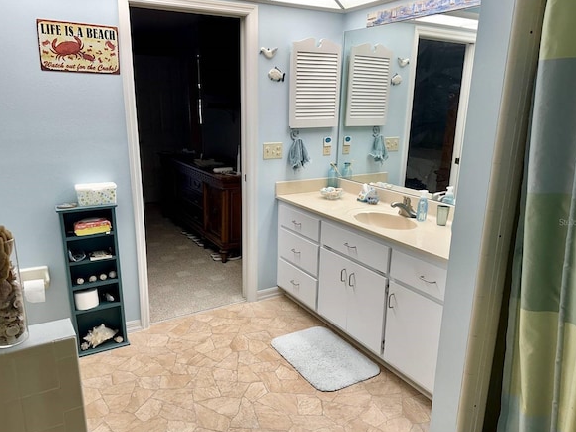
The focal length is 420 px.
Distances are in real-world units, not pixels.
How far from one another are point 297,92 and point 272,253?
1.26 metres

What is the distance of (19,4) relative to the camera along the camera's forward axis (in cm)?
217

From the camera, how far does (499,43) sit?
1.24m

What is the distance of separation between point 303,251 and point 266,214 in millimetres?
447

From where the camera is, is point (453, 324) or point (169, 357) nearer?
point (453, 324)

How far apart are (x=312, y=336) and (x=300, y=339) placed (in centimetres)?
9

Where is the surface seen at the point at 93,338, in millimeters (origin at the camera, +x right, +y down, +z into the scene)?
(-1255, 792, 2643)

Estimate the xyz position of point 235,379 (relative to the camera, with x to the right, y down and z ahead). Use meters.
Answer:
(-0.30, 0.95, 2.40)

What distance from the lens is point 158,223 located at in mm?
5405

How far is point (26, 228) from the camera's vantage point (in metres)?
2.42

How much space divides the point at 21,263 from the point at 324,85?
2400mm

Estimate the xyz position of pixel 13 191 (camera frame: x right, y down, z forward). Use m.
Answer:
(-1.57, -0.14, 2.34)

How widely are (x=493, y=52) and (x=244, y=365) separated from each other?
6.83 ft

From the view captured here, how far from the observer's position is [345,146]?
3.41 m

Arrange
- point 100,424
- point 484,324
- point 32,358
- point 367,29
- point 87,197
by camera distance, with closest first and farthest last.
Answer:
point 32,358
point 484,324
point 100,424
point 87,197
point 367,29

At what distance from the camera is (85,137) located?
247 centimetres

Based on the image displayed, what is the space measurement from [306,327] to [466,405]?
1.66 meters

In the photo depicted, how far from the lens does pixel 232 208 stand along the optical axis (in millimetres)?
3990

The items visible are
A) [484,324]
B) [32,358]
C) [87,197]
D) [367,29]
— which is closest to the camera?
[32,358]

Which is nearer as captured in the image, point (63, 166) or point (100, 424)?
point (100, 424)

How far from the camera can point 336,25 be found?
127 inches

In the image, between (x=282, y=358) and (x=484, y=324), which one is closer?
(x=484, y=324)

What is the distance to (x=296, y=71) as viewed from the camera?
10.0 ft
